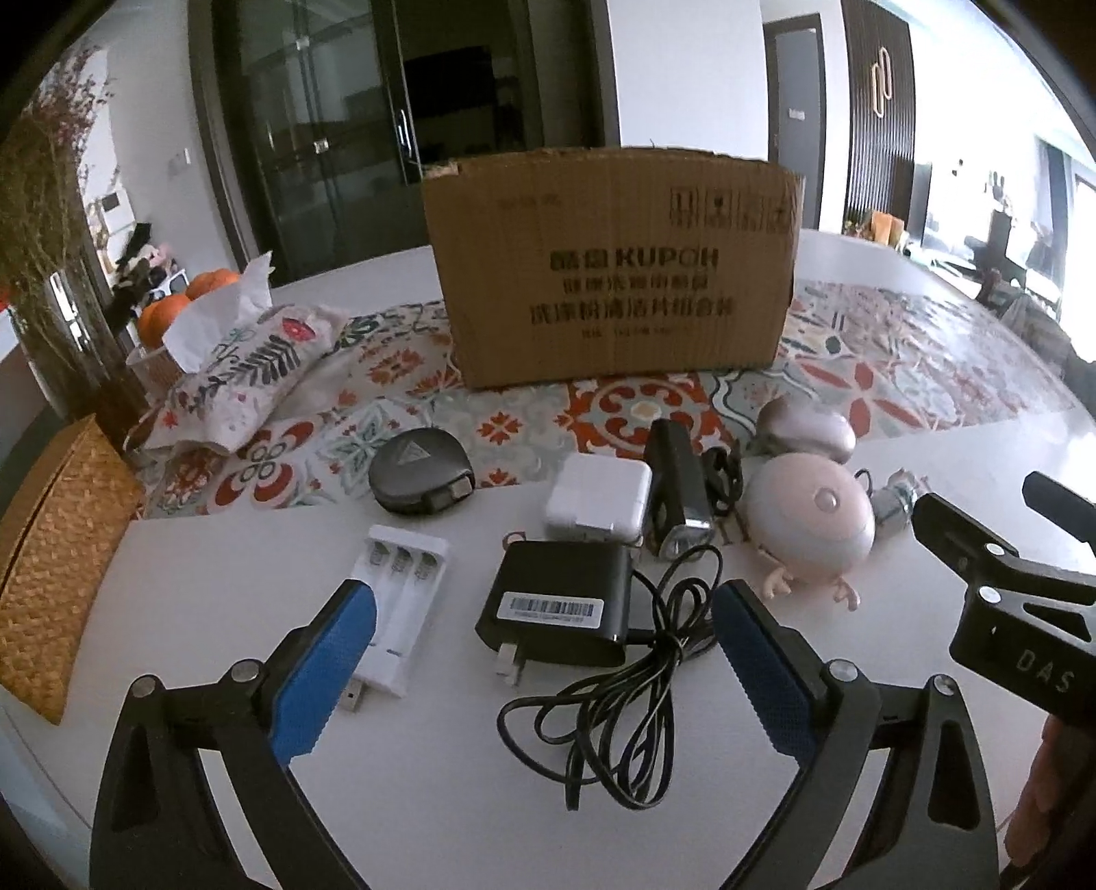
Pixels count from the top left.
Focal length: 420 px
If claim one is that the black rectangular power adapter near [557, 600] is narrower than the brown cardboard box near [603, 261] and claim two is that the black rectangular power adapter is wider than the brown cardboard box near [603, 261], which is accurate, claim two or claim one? claim one
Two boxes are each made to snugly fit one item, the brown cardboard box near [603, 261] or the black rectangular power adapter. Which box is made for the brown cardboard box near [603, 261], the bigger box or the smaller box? the bigger box
